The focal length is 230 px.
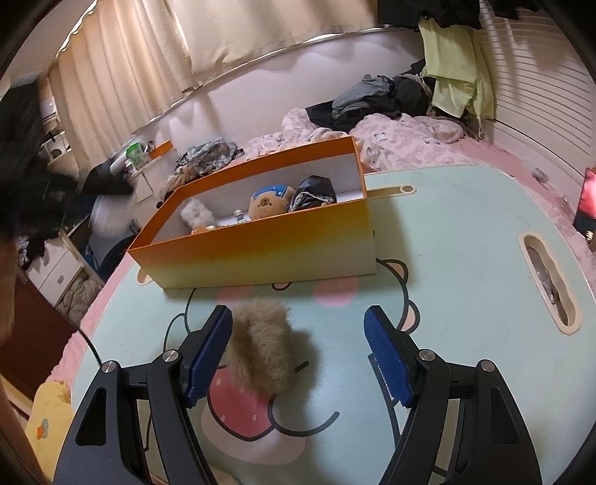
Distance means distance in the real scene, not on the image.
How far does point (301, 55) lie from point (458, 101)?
868 mm

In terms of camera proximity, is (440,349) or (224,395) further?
(224,395)

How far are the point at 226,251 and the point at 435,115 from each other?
111.9 centimetres

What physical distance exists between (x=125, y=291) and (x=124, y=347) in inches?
4.70

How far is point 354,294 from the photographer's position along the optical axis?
0.16m

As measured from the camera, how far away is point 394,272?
0.16 meters

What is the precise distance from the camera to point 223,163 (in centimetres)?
132.4

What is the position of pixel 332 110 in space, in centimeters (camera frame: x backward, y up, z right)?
(-91.8, 65.1, 16.6)

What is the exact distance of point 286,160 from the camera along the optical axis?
241mm

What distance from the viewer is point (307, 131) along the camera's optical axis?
25.44 inches

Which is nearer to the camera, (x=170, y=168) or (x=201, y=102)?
(x=201, y=102)

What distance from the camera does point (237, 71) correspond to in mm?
1031

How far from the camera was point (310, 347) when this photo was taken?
14.0 centimetres

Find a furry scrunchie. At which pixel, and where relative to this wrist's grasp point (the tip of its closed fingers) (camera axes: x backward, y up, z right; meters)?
[266, 353], offset (0.014, -0.019, -0.017)

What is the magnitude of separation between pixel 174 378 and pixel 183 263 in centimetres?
15.0

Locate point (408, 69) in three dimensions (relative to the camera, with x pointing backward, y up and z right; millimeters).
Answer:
(-879, 1026, 633)

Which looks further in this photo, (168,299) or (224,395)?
(168,299)

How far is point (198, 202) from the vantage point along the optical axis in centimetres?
27.9
